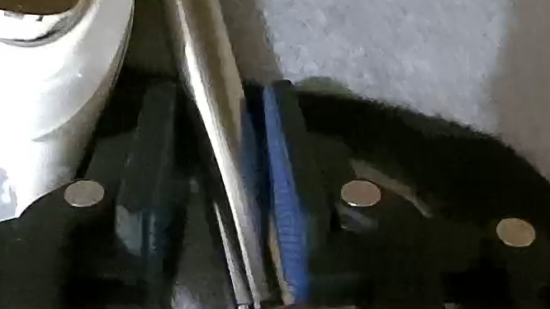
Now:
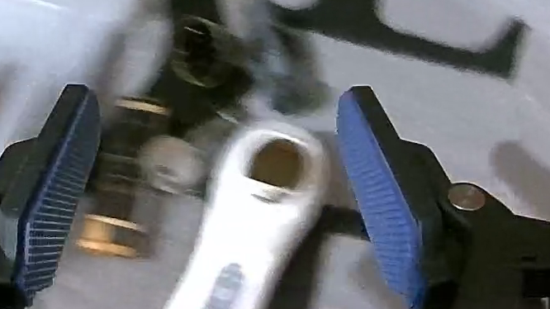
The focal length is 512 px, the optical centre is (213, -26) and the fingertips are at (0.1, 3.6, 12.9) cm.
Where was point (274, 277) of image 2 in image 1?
[56, 178]
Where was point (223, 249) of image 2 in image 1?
out of view
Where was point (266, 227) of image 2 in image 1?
[30, 94]
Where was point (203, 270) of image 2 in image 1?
out of view
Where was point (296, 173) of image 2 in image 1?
out of view
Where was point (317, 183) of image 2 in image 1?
out of view
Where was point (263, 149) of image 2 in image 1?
out of view
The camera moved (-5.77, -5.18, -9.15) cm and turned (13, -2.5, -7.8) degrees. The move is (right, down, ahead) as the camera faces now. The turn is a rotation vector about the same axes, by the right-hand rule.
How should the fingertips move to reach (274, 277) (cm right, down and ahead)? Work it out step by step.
Match in image 1: (56, 178)
Lens distortion: too large to triangulate
Depth ≈ 17.9 cm
Right of the camera ≈ 2.4 cm
Down from the camera ≈ 12.2 cm
Offset = (right, down, depth) − fingertips = (2.4, 12.2, 17.9) − (0.1, 3.6, 12.9) = (2.3, 8.6, 5.0) cm
Between the fingers? no
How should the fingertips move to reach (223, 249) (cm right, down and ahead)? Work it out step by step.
Match in image 1: out of view, so can't triangulate
Depth ≈ 18.2 cm
Right of the camera ≈ 0.4 cm
Down from the camera ≈ 10.9 cm
Offset = (right, down, depth) − fingertips = (0.4, 10.9, 18.2) − (0.1, 3.6, 12.9) = (0.3, 7.3, 5.3) cm
Between the fingers? no
